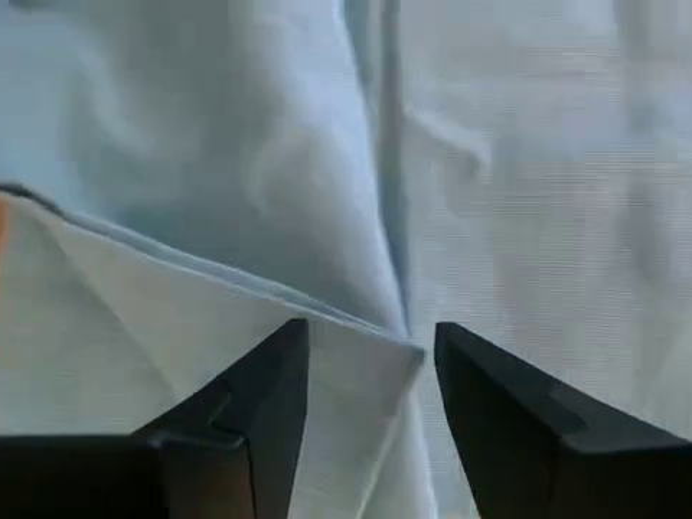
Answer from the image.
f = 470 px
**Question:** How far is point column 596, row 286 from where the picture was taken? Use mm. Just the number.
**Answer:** 124

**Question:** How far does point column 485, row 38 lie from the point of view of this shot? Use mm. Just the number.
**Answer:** 134

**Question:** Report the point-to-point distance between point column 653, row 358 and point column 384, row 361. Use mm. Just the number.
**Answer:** 69

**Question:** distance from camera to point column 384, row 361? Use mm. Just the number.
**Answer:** 122

